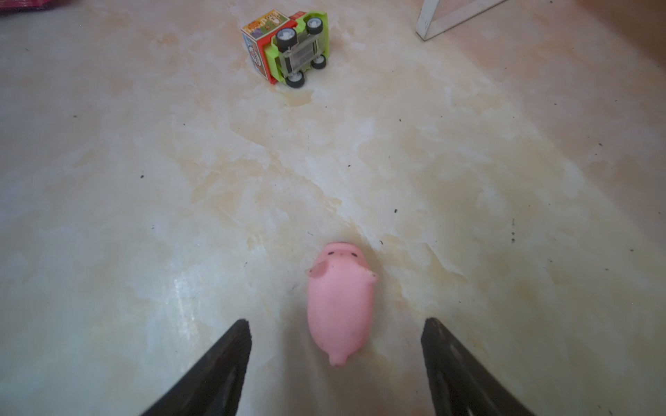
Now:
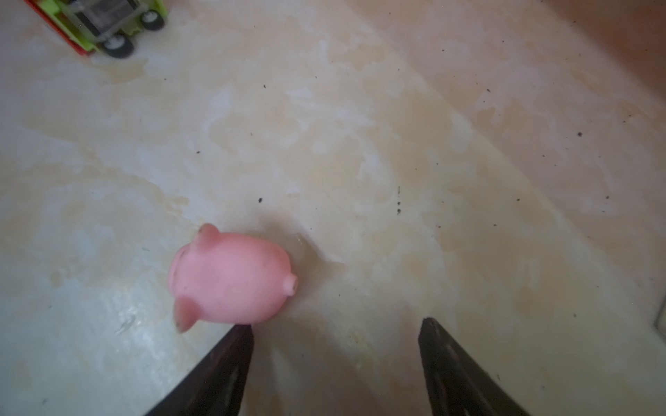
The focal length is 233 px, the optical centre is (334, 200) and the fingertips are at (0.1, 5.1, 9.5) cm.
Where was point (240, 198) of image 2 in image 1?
[380, 206]
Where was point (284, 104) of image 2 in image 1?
[415, 136]
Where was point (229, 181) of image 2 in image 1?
[371, 192]
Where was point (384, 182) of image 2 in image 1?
[499, 213]
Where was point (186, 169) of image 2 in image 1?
[340, 178]
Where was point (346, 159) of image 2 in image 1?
[466, 188]
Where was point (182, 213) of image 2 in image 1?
[336, 211]
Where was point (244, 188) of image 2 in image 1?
[383, 199]
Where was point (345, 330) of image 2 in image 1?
[464, 333]
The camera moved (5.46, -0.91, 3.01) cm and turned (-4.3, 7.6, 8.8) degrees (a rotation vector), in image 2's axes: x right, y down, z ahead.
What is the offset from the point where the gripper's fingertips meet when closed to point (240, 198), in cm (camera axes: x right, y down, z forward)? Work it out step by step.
Match in image 1: (380, 206)
Lens distortion: small
Without the rotation = (380, 206) rotated by (4.3, -7.6, -8.8) degrees = (348, 184)
Shift in x = 348 − 240 = 108 px
Pixels from centre = 348 − 334 = 14 px
Depth = (focal length × move right − pixels from centre × move ahead) / shift = (233 × 5.46 − 14 × 3.01) / 108 = (1272.18 − 42.14) / 108 = 1230.04 / 108 = 11.4 cm
Right of the camera = (x − centre x) × depth / focal length = (240 − 334) × 11.4 / 233 = -4.6 cm
Down from the camera = (y − centre y) × depth / focal length = (198 − 200) × 11.4 / 233 = -0.1 cm
From the fingertips = (right, down, depth) − fingertips = (-4.6, -0.1, 11.4) − (0.1, 5.1, 9.5) = (-4.7, -5.2, 1.9) cm
If I closed now, would that point be between the fingertips? no
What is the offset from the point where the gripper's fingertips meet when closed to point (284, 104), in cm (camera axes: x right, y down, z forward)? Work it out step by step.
Match in image 1: (415, 136)
Lens distortion: small
Without the rotation = (415, 136) rotated by (4.3, -7.6, -8.8) degrees = (372, 110)
Shift in x = 372 − 284 = 88 px
Pixels from centre = 372 − 334 = 38 px
Depth = (focal length × move right − pixels from centre × move ahead) / shift = (233 × 5.46 − 38 × 3.01) / 88 = (1272.18 − 114.38) / 88 = 1157.8 / 88 = 13.2 cm
Right of the camera ≈ -2.8 cm
Down from the camera ≈ -5.1 cm
From the fingertips = (right, down, depth) − fingertips = (-2.8, -5.1, 13.2) − (0.1, 5.1, 9.5) = (-2.9, -10.2, 3.7) cm
If I closed now, would that point be between the fingertips? no
